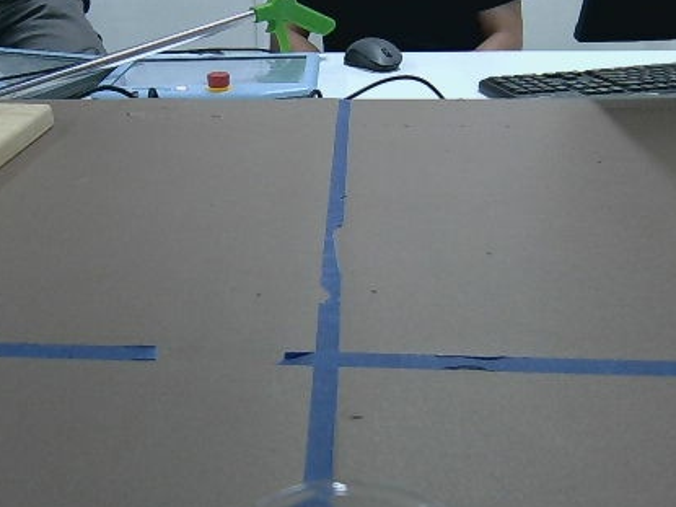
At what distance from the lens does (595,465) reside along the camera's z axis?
257mm

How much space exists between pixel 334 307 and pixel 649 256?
0.558 ft

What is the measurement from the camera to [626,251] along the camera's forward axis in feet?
1.326

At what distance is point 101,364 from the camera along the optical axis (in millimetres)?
302

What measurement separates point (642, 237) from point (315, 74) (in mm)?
712

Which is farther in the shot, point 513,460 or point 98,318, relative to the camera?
point 98,318

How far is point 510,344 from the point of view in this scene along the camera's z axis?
32.4cm

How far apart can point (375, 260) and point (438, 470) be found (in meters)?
0.156

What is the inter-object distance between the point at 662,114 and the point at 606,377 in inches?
15.49

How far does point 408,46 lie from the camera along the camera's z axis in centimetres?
165.7

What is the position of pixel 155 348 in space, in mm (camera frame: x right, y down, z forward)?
(-78, 40, 314)

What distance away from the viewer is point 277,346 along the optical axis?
0.318m

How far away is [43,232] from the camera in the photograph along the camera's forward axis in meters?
0.417

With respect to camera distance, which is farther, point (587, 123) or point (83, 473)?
point (587, 123)

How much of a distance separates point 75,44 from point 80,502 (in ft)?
4.603

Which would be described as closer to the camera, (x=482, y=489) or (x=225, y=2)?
(x=482, y=489)

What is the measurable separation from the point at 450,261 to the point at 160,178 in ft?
0.691

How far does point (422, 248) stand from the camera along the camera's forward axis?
40.5 centimetres

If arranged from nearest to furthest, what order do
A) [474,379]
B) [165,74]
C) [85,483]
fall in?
[85,483]
[474,379]
[165,74]

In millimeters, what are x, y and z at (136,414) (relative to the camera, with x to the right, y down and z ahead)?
(-75, 60, 274)

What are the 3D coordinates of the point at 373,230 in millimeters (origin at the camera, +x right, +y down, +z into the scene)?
(20, -13, 425)

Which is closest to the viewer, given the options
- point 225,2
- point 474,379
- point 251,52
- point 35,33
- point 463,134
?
point 474,379

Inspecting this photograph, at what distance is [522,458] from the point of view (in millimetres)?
259
